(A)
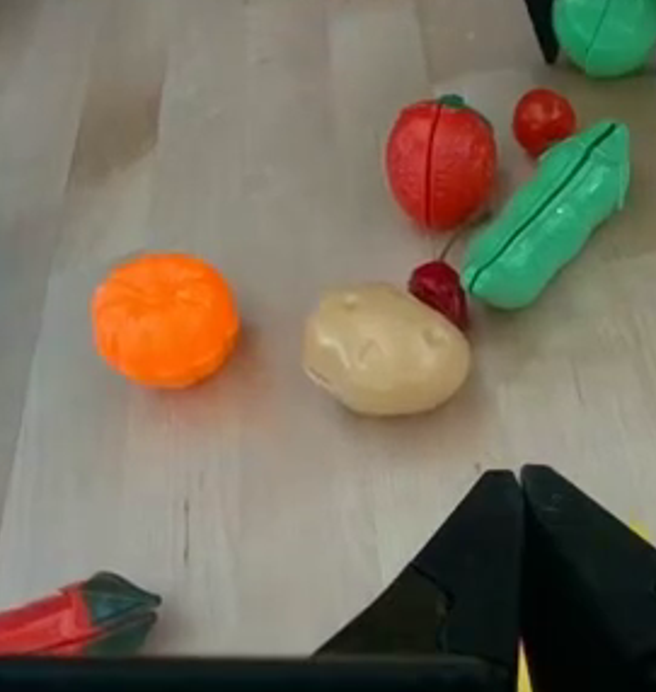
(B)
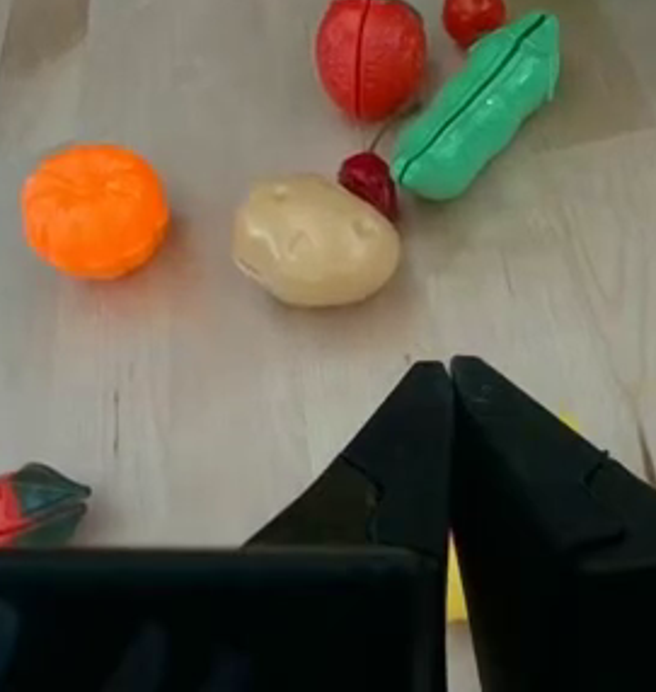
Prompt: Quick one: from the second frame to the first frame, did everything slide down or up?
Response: Down.

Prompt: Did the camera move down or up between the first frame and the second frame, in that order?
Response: Down.

